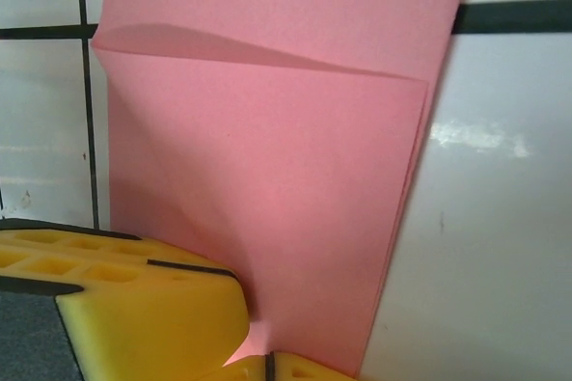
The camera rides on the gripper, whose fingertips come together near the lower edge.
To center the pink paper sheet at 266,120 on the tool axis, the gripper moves 0.1 inches left and 2.3 inches up.
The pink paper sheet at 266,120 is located 2.4 inches from the end effector's fingertips.
